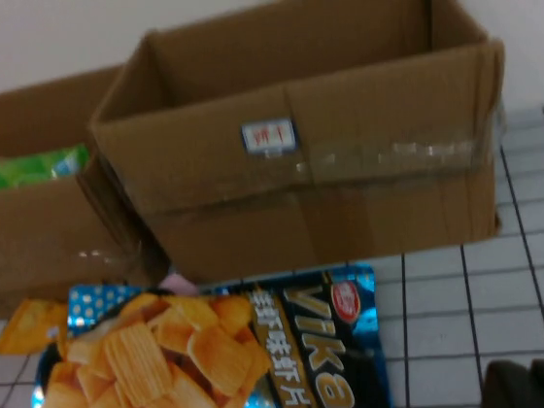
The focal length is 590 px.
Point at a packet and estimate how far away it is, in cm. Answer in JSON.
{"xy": [263, 373], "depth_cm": 40.7}
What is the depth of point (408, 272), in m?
0.48
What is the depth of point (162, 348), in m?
0.39
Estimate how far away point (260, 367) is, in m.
0.41
